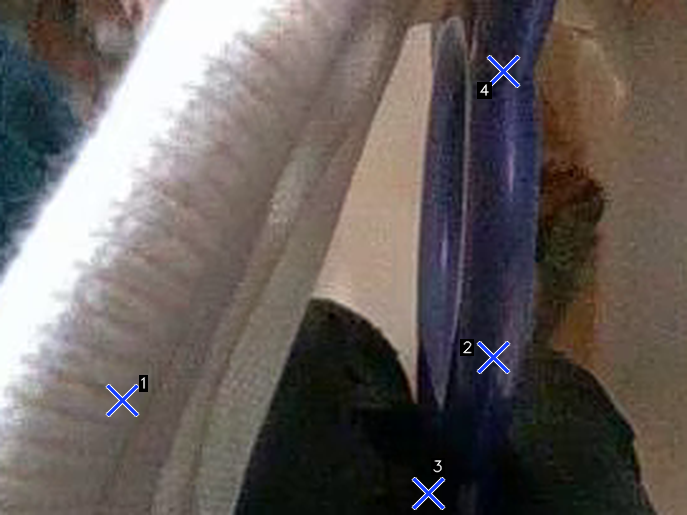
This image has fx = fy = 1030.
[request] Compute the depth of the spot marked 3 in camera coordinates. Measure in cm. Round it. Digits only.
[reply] 7
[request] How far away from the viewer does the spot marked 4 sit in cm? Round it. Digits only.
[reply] 6
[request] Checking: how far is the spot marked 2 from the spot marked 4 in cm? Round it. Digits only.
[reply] 2
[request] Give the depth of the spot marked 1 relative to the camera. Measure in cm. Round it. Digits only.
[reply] 6
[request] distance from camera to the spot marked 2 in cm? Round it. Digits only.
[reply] 7
